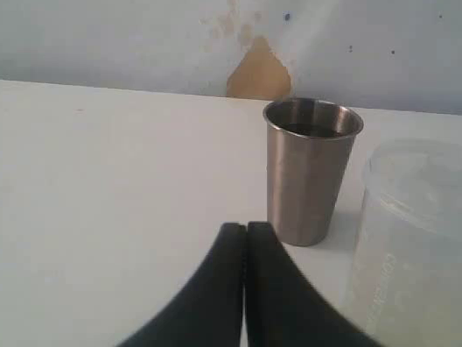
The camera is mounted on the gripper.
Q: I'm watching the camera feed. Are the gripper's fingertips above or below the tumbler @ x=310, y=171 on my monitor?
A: Below.
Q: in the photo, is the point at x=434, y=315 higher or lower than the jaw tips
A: Lower.
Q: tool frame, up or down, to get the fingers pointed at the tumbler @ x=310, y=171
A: Down.
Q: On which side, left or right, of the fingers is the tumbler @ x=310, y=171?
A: Right.
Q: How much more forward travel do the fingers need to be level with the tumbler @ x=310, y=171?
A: Around 0.228 metres.
